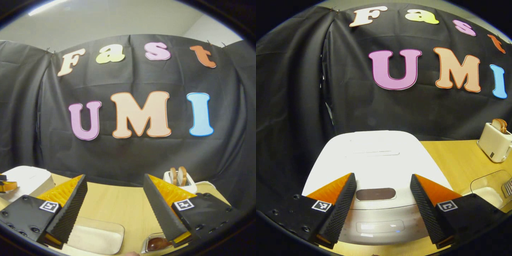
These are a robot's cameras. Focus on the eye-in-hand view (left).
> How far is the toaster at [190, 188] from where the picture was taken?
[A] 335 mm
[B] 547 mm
A
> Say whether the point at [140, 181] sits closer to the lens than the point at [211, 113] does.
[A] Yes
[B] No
B
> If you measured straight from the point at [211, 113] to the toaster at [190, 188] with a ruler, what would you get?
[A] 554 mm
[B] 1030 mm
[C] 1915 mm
A
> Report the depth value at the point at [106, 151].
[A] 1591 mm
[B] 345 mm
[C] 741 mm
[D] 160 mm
C
